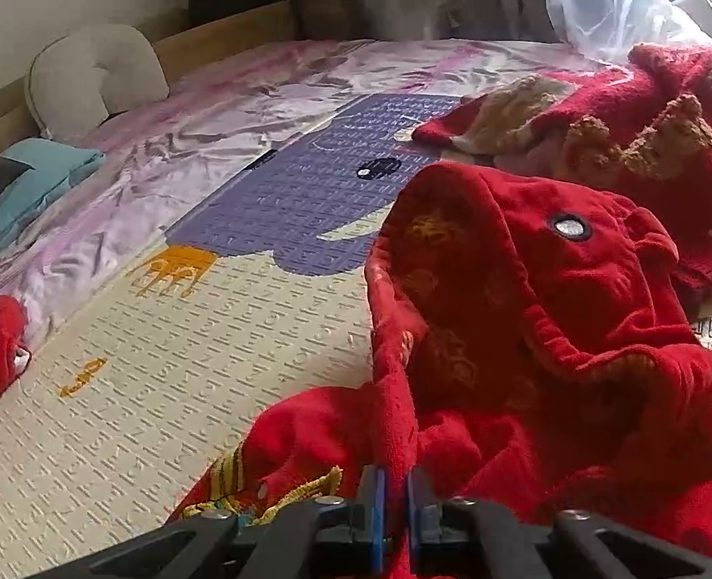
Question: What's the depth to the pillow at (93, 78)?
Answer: Close to 110.4 centimetres.

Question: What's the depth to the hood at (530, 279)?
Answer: Close to 28.9 centimetres.

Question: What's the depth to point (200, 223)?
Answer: Close to 57.2 centimetres.

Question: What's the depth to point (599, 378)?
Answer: Close to 22.8 centimetres.

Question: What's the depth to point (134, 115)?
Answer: Close to 114.8 centimetres.

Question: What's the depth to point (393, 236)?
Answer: Close to 32.7 centimetres.

